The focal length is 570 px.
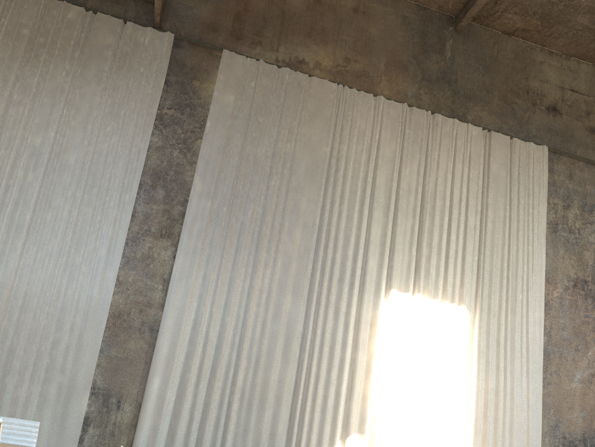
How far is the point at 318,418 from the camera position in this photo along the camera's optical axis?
9.96 metres

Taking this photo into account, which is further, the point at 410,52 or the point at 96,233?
the point at 410,52

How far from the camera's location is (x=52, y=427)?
8823 millimetres

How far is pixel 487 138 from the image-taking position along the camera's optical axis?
13.2m

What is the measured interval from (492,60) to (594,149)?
329 cm

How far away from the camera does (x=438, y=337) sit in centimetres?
1117

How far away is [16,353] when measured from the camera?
9.02 metres

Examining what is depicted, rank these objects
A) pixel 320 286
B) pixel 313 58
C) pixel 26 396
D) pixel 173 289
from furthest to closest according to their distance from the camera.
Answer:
1. pixel 313 58
2. pixel 320 286
3. pixel 173 289
4. pixel 26 396

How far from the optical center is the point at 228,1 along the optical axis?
41.6 ft

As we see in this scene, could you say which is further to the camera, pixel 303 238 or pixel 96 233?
pixel 303 238

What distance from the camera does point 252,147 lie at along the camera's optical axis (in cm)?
1147

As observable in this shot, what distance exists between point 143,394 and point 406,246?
19.2 ft

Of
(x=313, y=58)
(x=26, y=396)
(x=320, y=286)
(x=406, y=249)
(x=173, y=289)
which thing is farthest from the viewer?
(x=313, y=58)

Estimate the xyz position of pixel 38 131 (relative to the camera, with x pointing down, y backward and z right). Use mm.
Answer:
(-1611, -10429, -4611)

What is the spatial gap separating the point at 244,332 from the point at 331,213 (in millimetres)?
3005

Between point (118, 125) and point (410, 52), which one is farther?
point (410, 52)

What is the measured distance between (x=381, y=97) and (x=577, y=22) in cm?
529

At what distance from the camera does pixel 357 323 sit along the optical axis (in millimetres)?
10794

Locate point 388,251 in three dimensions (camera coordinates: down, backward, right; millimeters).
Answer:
(560, -11505, 1834)

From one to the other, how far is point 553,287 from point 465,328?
101 inches

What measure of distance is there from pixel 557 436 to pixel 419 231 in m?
5.07

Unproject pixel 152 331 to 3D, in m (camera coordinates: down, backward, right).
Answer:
(1.89, -9.88, -2.55)

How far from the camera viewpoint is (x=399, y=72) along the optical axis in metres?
13.3
